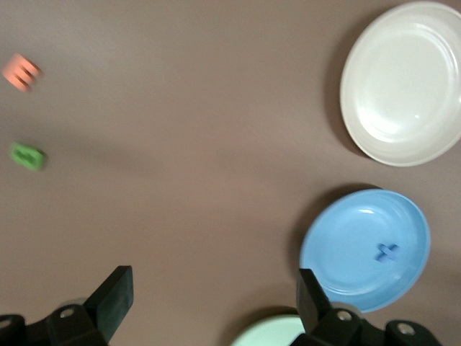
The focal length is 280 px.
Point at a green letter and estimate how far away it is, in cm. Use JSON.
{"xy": [27, 156], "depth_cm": 33.5}
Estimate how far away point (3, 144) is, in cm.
33.2
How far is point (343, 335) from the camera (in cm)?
9.3
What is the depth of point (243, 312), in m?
0.431
